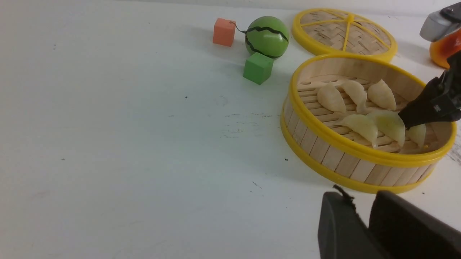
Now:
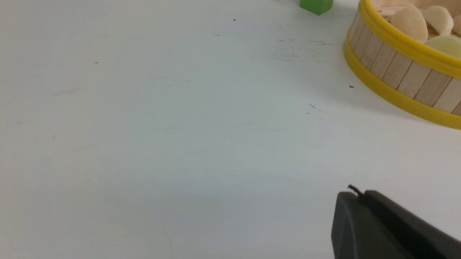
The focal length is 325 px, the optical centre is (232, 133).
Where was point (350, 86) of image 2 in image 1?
[286, 159]
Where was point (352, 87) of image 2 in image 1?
[287, 160]
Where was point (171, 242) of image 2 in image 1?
out of view
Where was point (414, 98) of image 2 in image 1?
[334, 171]
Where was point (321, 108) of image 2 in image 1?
[261, 185]
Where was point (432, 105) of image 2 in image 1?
[349, 177]
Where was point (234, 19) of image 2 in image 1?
[186, 95]
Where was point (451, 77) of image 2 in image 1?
[359, 158]
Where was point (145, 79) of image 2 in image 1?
[109, 172]
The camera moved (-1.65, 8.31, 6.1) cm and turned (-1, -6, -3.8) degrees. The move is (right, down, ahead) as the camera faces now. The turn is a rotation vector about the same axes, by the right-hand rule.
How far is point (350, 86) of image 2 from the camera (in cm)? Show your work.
In image 1: (286, 159)
Lens distortion: small
Without the rotation = (286, 159) rotated by (1, 6, 3.8) degrees = (320, 159)
Disparity in y = 159 - 86 = 73 px
Pixels from centre = 159 - 133 = 26 px
Depth = (focal length * move down - pixels from centre * move ahead) / disparity = (325 * 8.31 - 26 * 6.1) / 73 = (2700.75 - 158.6) / 73 = 2542.15 / 73 = 34.8 cm
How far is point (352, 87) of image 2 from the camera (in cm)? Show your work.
In image 1: (287, 160)
Lens distortion: small
Without the rotation = (287, 160) rotated by (1, 6, 3.8) degrees = (321, 160)
Disparity in y = 160 - 87 = 73 px
Pixels from centre = 160 - 133 = 27 px
Depth = (focal length * move down - pixels from centre * move ahead) / disparity = (325 * 8.31 - 27 * 6.1) / 73 = (2700.75 - 164.7) / 73 = 2536.05 / 73 = 34.7 cm
